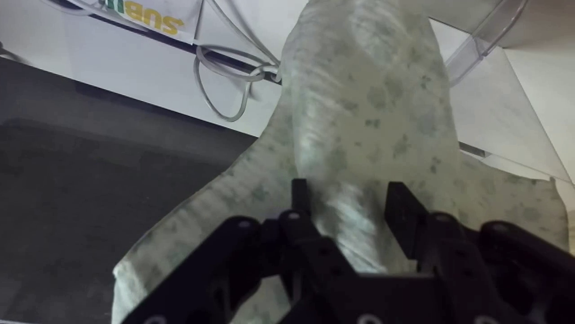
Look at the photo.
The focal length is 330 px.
Pick the farther one: the surface at <442, 298> or the cloth at <382, 121>.
a: the surface at <442, 298>
b: the cloth at <382, 121>
=> b
The surface at <301, 258> vs the surface at <191, 29>, which is nearer the lens?
a: the surface at <191, 29>
b: the surface at <301, 258>
=> b
Does the surface at <48, 224> or the surface at <424, 37> sit farther from the camera?
a: the surface at <424, 37>
b: the surface at <48, 224>
=> b
